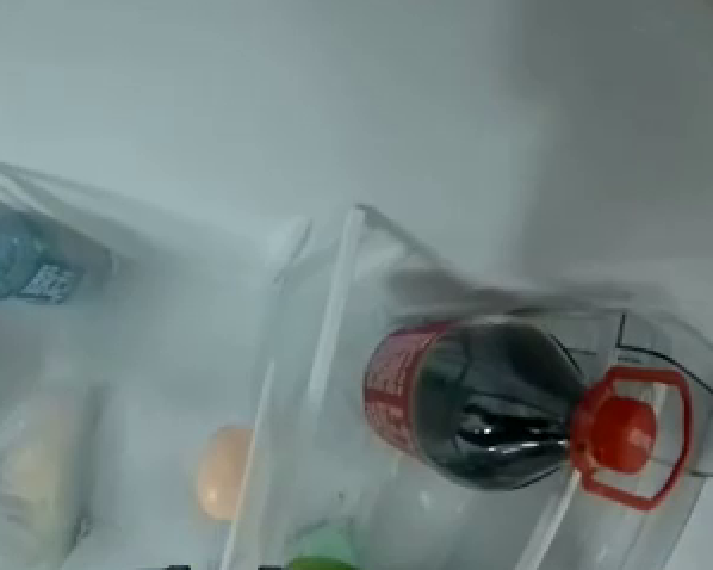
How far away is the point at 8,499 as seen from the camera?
204mm

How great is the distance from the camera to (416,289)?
28.6 centimetres

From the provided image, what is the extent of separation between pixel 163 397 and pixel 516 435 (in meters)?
0.372

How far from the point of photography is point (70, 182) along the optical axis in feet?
0.550

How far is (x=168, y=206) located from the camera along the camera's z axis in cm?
20.9

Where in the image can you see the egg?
(222,473)

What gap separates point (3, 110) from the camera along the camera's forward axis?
0.098 m

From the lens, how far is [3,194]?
0.159 meters

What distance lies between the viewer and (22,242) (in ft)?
0.609

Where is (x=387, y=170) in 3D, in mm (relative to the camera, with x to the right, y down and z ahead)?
(13, -43, 148)

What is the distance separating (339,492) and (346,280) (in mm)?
376

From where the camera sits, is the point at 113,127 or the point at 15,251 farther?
the point at 15,251

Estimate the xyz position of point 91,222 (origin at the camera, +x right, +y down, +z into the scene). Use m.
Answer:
(-0.198, -0.062, 0.241)

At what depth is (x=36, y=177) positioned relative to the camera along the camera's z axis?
15.7cm

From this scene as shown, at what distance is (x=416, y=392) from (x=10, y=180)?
265 mm

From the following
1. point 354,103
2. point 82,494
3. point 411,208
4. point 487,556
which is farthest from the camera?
point 487,556

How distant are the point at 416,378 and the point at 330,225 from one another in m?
0.100

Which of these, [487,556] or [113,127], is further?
[487,556]
